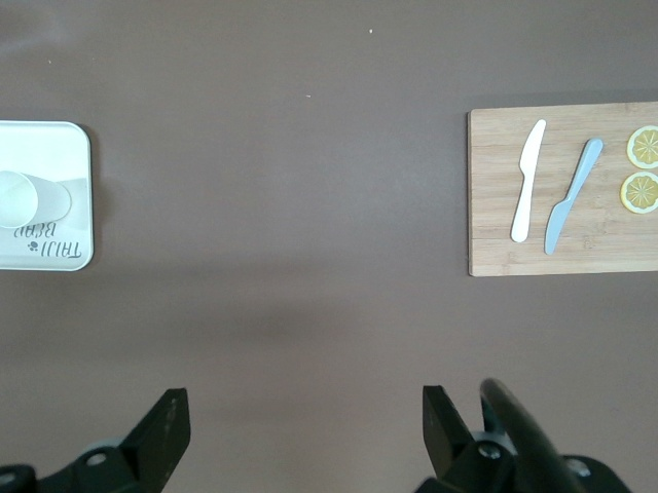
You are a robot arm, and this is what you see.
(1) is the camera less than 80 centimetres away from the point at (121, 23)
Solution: Yes.
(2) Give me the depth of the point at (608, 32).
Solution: About 55.5 centimetres.
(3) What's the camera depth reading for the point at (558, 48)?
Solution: About 55.9 centimetres.
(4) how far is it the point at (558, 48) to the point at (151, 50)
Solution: About 58.4 centimetres.
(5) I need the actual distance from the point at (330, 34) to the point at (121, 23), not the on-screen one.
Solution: About 30.2 centimetres.
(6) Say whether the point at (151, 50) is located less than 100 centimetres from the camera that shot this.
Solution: Yes.
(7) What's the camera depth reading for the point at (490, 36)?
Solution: About 56.0 centimetres.
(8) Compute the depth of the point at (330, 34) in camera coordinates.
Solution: About 56.5 centimetres.
